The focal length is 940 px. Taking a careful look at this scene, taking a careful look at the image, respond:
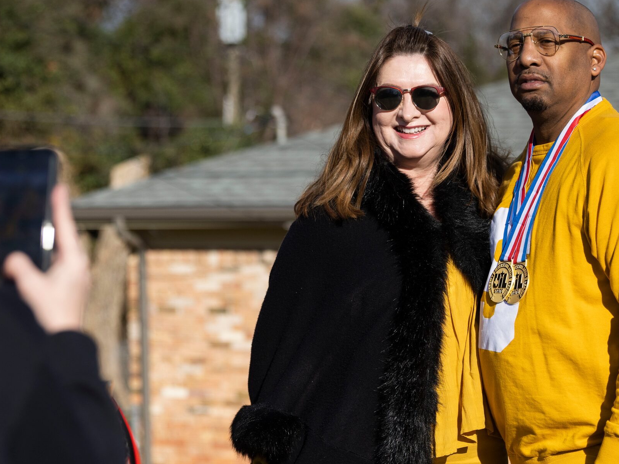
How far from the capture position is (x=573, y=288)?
2.41 m

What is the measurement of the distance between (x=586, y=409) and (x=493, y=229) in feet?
1.94

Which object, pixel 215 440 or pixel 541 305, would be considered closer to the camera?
pixel 541 305

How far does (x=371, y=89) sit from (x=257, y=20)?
25.1 meters

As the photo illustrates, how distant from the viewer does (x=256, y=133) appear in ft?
66.2

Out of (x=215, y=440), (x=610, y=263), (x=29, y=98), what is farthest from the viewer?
(x=29, y=98)

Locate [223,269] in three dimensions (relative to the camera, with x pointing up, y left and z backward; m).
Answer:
(-0.37, 0.87, -9.43)

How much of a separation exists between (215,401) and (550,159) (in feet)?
23.8

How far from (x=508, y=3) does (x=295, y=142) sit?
23335 millimetres

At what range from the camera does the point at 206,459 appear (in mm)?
9429

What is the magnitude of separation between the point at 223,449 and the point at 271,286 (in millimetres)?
6924

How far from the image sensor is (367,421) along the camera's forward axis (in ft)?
8.51

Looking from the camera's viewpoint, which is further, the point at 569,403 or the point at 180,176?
the point at 180,176

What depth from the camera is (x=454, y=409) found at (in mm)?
2664

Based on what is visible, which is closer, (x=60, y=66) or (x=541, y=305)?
(x=541, y=305)

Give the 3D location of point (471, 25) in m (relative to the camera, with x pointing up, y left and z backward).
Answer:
(6.77, -5.30, -31.52)

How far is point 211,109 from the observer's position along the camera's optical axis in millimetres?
25611

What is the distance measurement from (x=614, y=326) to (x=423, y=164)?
809mm

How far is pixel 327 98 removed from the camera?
89.0ft

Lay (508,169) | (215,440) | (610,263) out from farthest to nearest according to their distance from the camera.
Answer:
(215,440) > (508,169) > (610,263)

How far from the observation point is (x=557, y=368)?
94.8 inches

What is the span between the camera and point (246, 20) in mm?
26933

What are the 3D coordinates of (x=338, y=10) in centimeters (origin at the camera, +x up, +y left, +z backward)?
(639, -84, -2754)
